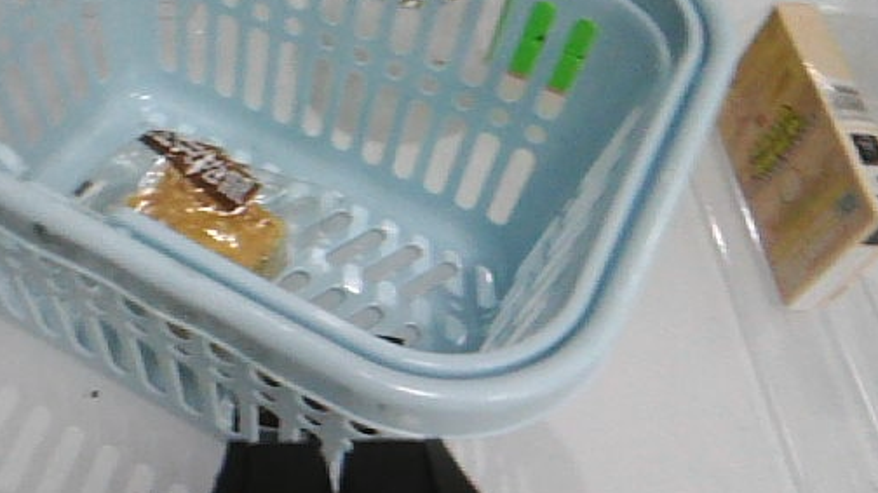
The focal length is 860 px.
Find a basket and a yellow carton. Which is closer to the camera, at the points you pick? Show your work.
Basket: at (474, 75), depth ≈ 40.2 cm
Yellow carton: at (800, 133), depth ≈ 45.5 cm
Compare the depths: 40.2 < 45.5
Closer to the camera: basket
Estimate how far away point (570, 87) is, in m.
0.372
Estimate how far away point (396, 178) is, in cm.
46.3
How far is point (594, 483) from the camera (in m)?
0.408
